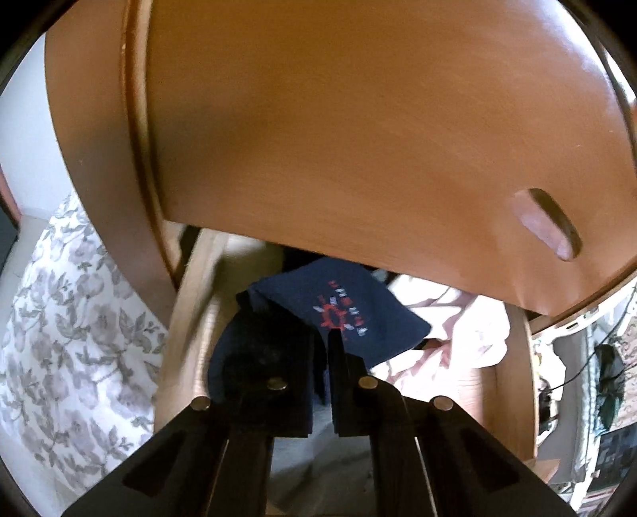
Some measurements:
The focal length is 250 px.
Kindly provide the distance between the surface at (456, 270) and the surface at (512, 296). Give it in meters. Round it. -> 0.08 meters
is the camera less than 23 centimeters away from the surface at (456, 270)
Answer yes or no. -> Yes
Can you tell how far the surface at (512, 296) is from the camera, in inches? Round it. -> 6 inches
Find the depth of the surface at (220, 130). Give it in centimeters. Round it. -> 6 centimeters
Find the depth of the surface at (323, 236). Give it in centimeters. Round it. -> 10 centimeters
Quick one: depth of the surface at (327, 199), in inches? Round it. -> 3 inches
